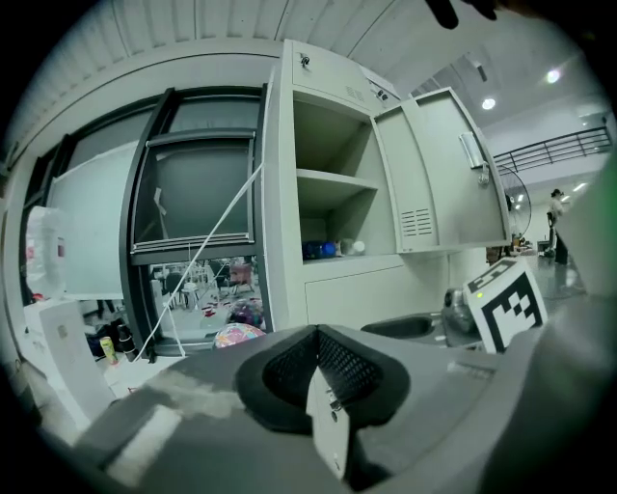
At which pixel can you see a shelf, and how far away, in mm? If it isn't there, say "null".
(333, 179), 325 mm

